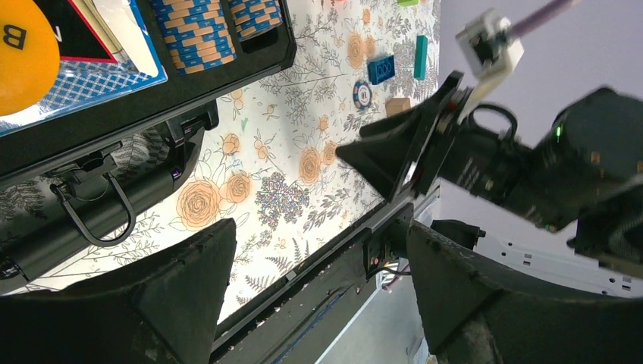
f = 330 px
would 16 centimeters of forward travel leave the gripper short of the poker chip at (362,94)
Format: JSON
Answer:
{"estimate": true}
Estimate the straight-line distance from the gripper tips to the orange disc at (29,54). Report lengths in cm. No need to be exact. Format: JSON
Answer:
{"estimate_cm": 12}
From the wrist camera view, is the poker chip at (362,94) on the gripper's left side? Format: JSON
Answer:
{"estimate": false}
